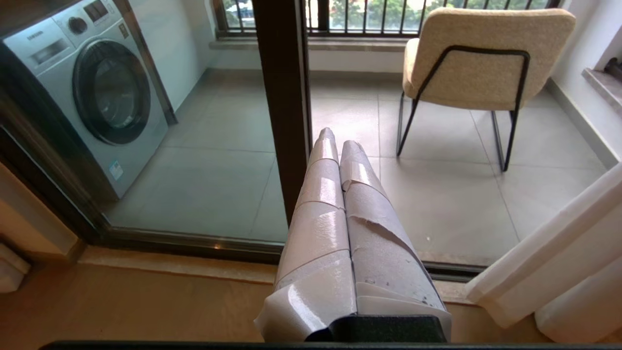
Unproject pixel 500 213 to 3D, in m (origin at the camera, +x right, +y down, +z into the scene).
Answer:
(0.920, 0.155, 1.490)

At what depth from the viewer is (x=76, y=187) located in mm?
1151

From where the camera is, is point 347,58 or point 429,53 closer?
point 429,53

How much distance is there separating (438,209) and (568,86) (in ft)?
4.154

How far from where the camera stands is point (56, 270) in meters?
1.346

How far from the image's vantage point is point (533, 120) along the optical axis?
1.895 meters

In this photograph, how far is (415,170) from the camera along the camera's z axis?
1706 mm

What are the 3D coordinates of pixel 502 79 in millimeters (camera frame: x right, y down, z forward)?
(752, -399, 1200)

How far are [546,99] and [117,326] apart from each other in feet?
8.755

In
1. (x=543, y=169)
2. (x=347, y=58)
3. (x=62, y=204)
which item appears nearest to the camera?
(x=62, y=204)

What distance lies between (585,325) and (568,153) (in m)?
1.239

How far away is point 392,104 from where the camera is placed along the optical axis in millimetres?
2099

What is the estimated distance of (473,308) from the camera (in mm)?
1157

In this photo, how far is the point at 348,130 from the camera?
1.955 meters

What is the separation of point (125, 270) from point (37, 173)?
52.6 cm

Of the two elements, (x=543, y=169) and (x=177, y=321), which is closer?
(x=177, y=321)

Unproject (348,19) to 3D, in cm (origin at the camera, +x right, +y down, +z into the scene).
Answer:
(26.9, -113.2, 216.7)

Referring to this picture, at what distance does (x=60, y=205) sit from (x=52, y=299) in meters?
0.410

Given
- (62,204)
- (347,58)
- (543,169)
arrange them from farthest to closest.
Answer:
(347,58) > (543,169) > (62,204)

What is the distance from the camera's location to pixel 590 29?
5.683 feet

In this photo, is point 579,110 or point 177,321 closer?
point 177,321

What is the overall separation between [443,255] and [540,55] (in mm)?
859

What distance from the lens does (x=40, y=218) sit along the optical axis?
1.165m
